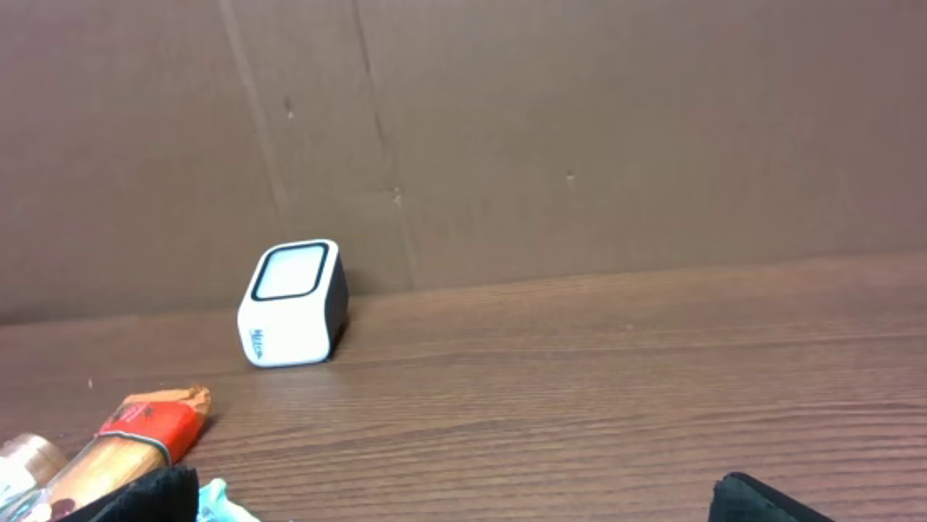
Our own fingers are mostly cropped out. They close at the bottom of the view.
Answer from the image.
the gold cap depth along approach from the gripper tips: 24 cm
the gold cap horizontal side vs hand: left
